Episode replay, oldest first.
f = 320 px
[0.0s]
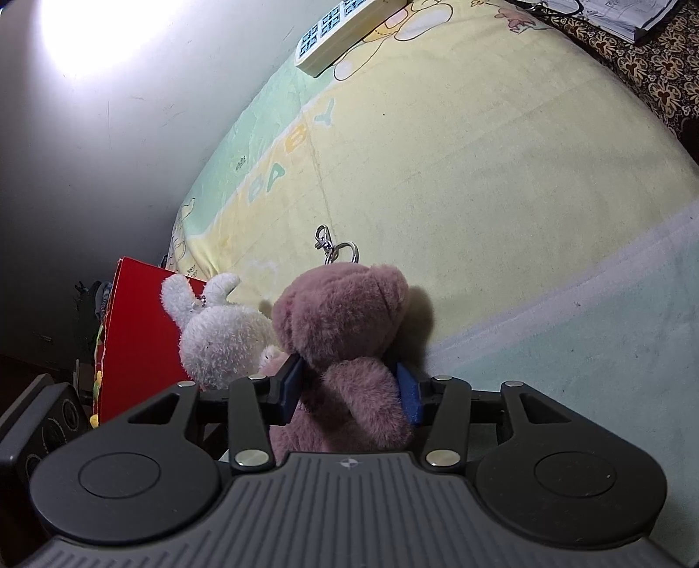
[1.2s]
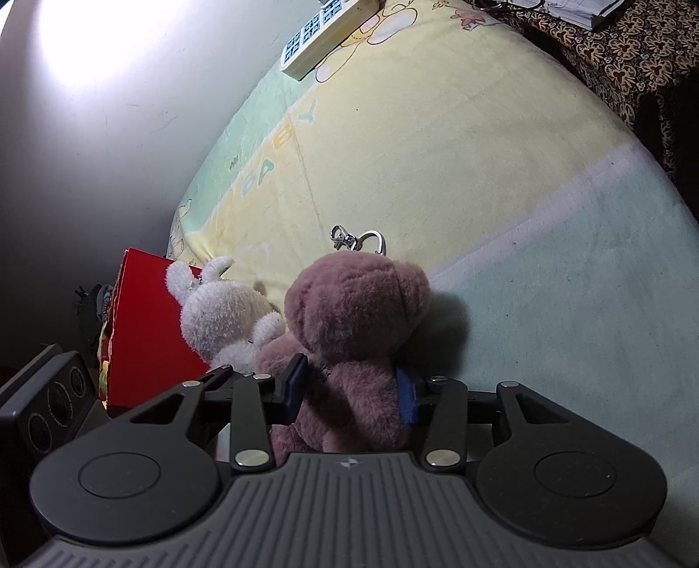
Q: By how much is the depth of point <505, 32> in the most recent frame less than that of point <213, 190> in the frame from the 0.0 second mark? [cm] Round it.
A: 36 centimetres
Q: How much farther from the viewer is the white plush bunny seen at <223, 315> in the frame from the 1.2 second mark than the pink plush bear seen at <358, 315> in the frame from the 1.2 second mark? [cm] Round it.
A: 11 centimetres
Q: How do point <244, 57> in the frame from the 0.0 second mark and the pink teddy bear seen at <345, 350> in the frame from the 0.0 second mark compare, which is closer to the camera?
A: The pink teddy bear seen at <345, 350> in the frame from the 0.0 second mark
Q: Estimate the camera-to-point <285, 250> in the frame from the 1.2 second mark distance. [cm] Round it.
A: 29 centimetres
